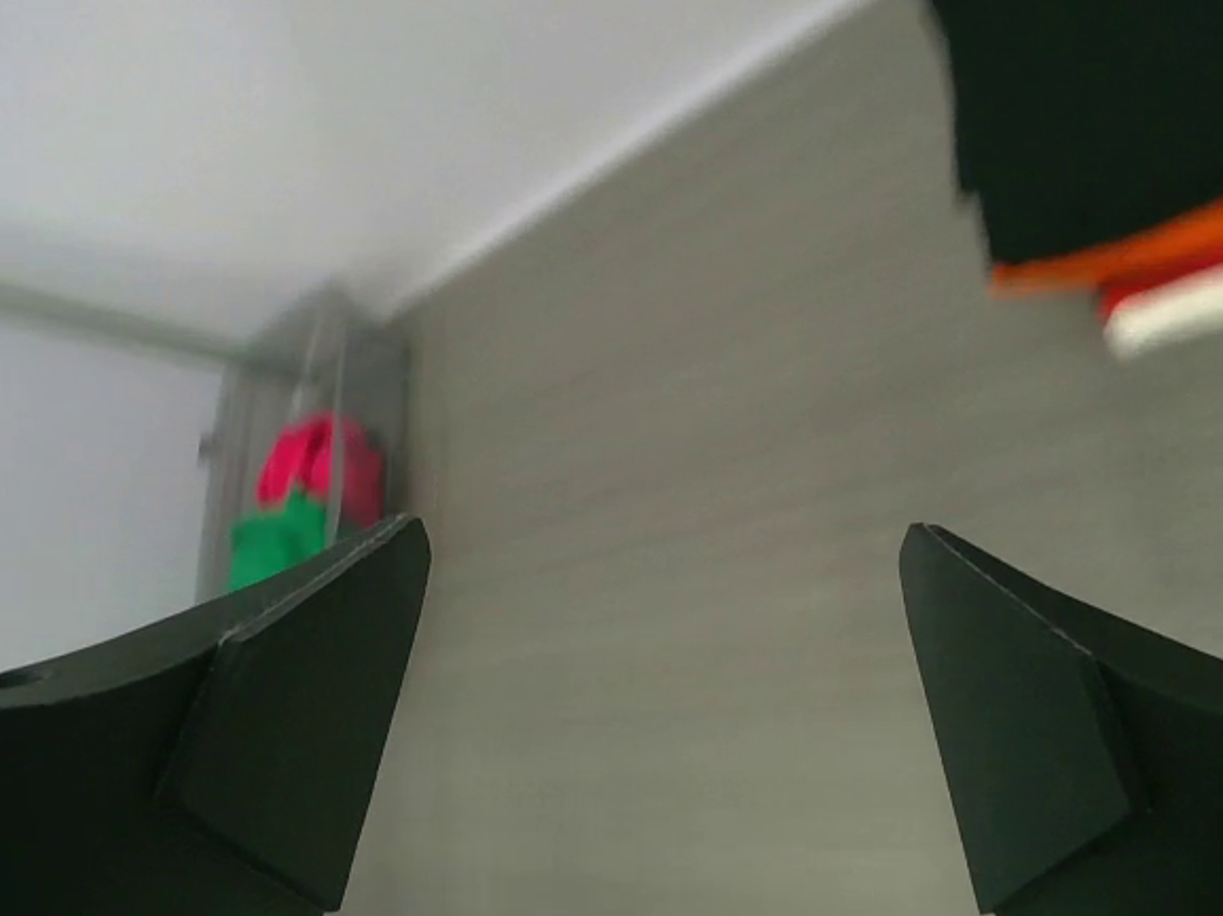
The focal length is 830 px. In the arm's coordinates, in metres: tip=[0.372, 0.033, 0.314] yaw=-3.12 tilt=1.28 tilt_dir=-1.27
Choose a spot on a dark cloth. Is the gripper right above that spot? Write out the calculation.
Dark cloth: at (1147, 70)
Where the gripper would land: (1138, 625)
Offset right in the image ~ 0.056 m
Offset up in the image ~ 0.209 m
Image right, in the arm's axes = (cos(yaw), sin(yaw)) = (cos(-3.12), sin(-3.12)) = (-1.000, -0.022)
Image up, in the arm's axes = (-sin(yaw), cos(yaw)) = (0.022, -1.000)
Move = offset right * image right + offset up * image up = 0.056 * (-1.000, -0.022) + 0.209 * (0.022, -1.000) = (-0.051, -0.210) m
Target = tip + move = (0.372, 0.033) + (-0.051, -0.210) = (0.321, -0.177) m
Distance to move = sqrt((-0.051)**2 + (-0.210)**2) = 0.216 m
Lined up (within 0.02 m)? 0.216 >= 0.02, so no
